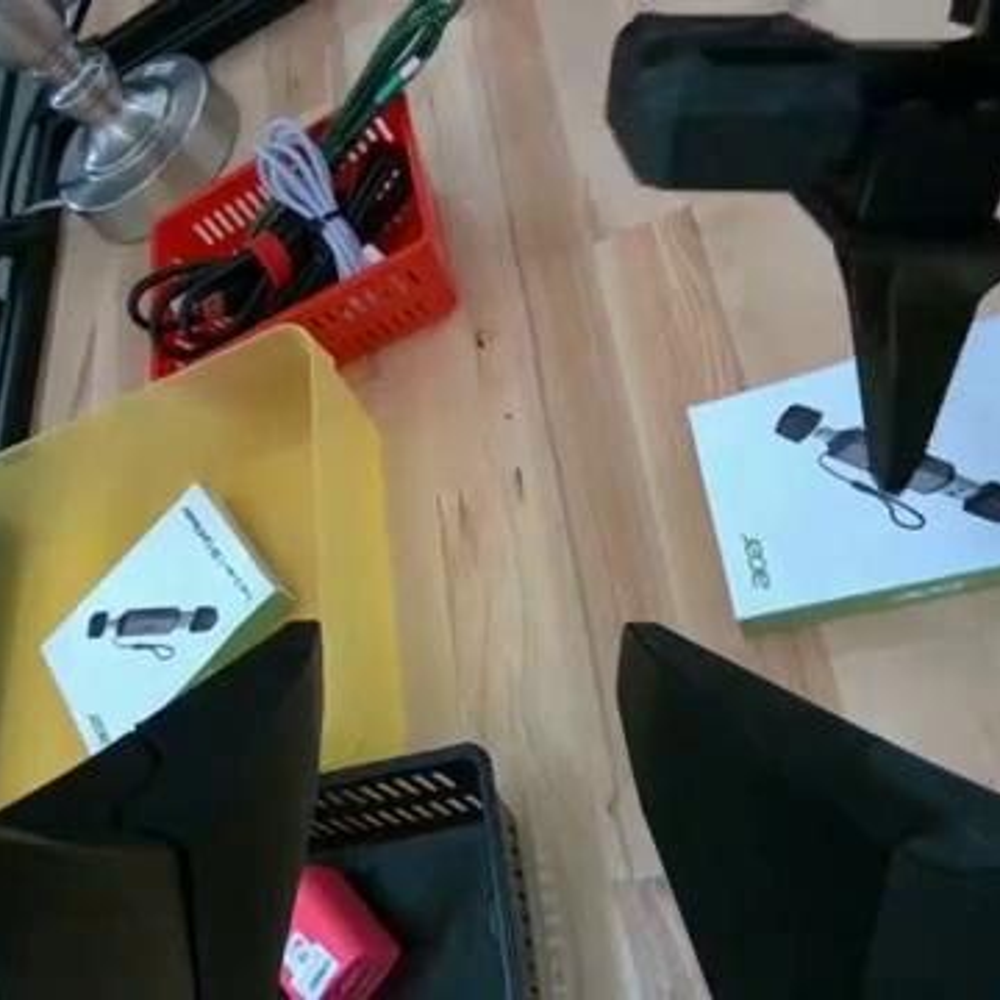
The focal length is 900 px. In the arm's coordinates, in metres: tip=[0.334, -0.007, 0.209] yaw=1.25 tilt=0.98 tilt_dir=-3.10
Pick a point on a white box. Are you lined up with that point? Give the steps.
White box: pixel (931, 501)
Where the gripper would land, going straight down: (765, 889)
Error right in the image ≈ 0.074 m
Error up in the image ≈ 0.104 m
Image right, in the arm's axes = (cos(yaw), sin(yaw)) = (cos(1.25), sin(1.25)) = (0.315, 0.949)
Image up, in the arm's axes = (-sin(yaw), cos(yaw)) = (-0.949, 0.315)
Move = error right · image right + error up · image up = 0.074 · (0.315, 0.949) + 0.104 · (-0.949, 0.315) = (-0.075, 0.103) m
New position = tip + move = (0.334, -0.007) + (-0.075, 0.103) = (0.259, 0.096) m
Length of the move = √((-0.075)² + 0.103²) = 0.127 m
Lined up (within 0.02 m)? 0.127 ≥ 0.02, so no
